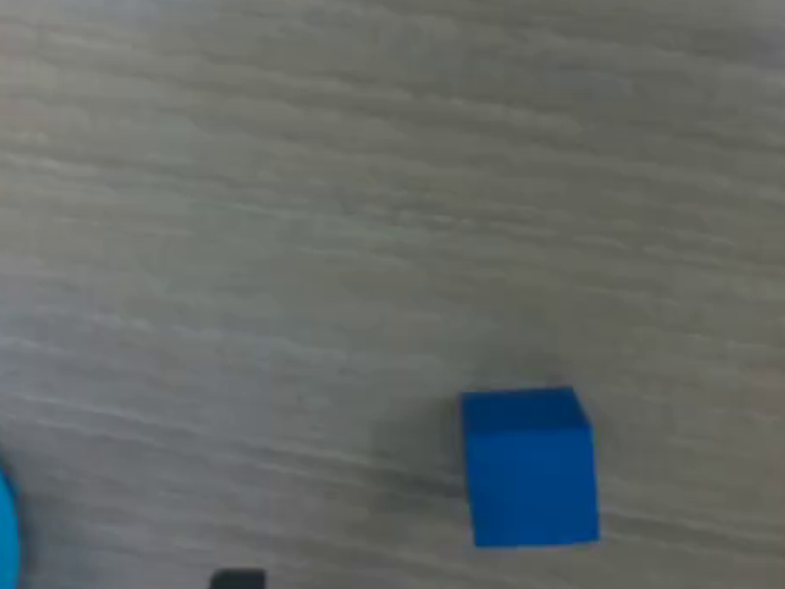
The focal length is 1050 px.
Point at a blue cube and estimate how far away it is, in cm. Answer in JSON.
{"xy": [527, 437], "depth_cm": 21.3}
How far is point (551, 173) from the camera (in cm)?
23.1
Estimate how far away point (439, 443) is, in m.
0.242
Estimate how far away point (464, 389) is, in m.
0.240
